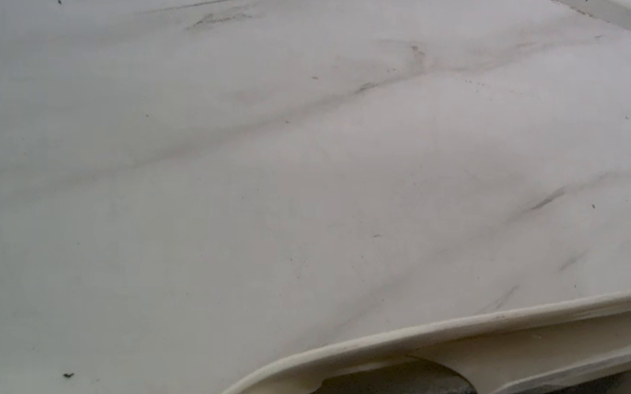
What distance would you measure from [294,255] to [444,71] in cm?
13.1

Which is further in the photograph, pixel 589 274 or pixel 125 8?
pixel 589 274

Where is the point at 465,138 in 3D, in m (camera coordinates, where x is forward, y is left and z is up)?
(0.255, -0.082, 0.029)

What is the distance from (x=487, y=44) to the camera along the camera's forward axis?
0.280 metres

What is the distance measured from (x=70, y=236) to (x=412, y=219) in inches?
5.51

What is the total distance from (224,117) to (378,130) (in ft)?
0.237

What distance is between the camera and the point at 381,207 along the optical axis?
0.227 meters

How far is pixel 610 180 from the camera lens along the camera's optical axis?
0.923 ft

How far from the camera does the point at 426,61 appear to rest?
262 millimetres

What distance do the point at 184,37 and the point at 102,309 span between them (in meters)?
0.110

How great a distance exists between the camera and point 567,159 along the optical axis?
0.274 metres

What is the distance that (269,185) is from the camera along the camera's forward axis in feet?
0.701

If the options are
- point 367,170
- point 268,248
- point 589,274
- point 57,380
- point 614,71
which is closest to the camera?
point 57,380

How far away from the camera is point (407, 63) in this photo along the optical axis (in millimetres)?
257

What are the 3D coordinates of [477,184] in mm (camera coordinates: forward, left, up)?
(248, -87, 6)

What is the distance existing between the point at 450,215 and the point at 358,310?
69 mm

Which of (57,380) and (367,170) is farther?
(367,170)

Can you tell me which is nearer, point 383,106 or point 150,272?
point 150,272

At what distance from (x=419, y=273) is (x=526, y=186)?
87mm

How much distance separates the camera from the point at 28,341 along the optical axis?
171mm

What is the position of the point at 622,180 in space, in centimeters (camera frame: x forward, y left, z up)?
(28.5, -19.6, 1.0)

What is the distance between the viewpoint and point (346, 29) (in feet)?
0.824

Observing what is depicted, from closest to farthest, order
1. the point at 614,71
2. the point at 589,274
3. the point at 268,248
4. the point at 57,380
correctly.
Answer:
the point at 57,380
the point at 268,248
the point at 589,274
the point at 614,71
